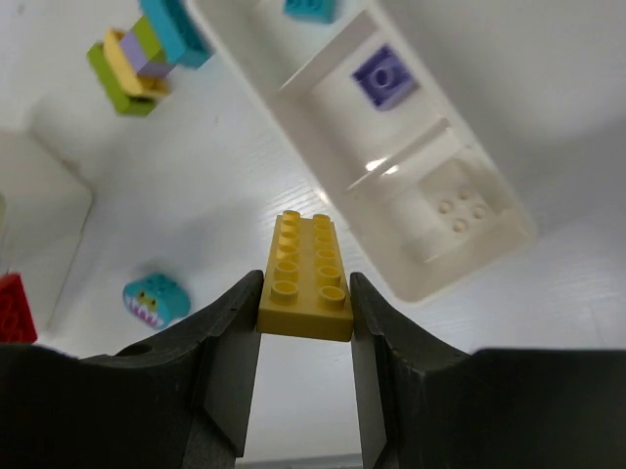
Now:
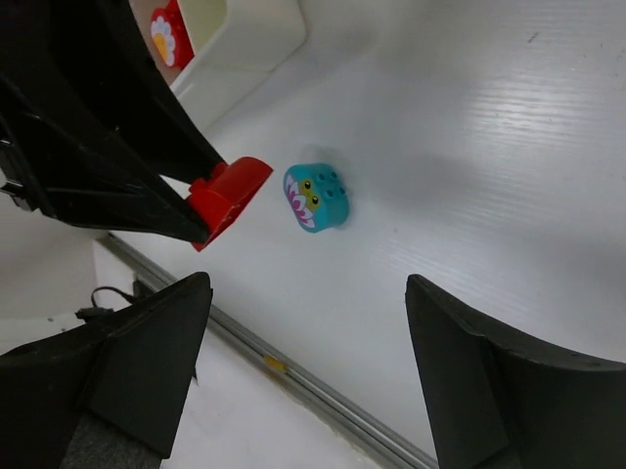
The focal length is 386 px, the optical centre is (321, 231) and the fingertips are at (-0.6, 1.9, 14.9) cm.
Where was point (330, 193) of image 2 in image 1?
[162, 290]
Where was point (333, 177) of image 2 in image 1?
[161, 278]
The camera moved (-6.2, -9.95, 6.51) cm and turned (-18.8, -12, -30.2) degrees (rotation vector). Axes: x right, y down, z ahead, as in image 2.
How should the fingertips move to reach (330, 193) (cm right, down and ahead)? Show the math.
In image 1: (162, 290)
Lens distortion: small
Corrected for the turn = (162, 290) rotated by (18.8, 12, 30.2) degrees = (269, 102)
Disparity in y = 102 - 193 = -91 px
Pixels from centre = 102 - 231 = -129 px
Depth = (focal length × move down - pixels from centre × move ahead) / disparity = (386 × (-9.95) - (-129) × 6.51) / (-91) = (-3840.7 - (-839.79)) / (-91) = -3000.91 / (-91) = 33.0 cm
Right of the camera = (x - centre x) × depth / focal length = (330 - 321) × 33.0 / 386 = 0.8 cm
Down from the camera = (y - centre y) × depth / focal length = (193 - 231) × 33.0 / 386 = -3.2 cm
Offset = (right, down, depth) - fingertips = (0.8, -3.2, 33.0) - (-0.6, 1.9, 14.9) = (1.4, -5.1, 18.1) cm
Between the fingers? no
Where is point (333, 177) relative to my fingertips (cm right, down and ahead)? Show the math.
In image 1: (161, 278)
Lens distortion: small
Corrected for the turn = (161, 278) rotated by (18.8, 12, 30.2) degrees = (273, 91)
Disparity in y = 91 - 177 = -86 px
Pixels from centre = 91 - 231 = -140 px
Depth = (focal length × move down - pixels from centre × move ahead) / disparity = (386 × (-9.95) - (-140) × 6.51) / (-86) = (-3840.7 - (-911.4)) / (-86) = -2929.3 / (-86) = 34.1 cm
Right of the camera = (x - centre x) × depth / focal length = (333 - 321) × 34.1 / 386 = 1.1 cm
Down from the camera = (y - centre y) × depth / focal length = (177 - 231) × 34.1 / 386 = -4.8 cm
Offset = (right, down, depth) - fingertips = (1.1, -4.8, 34.1) - (-0.6, 1.9, 14.9) = (1.7, -6.7, 19.2) cm
Between the fingers? no
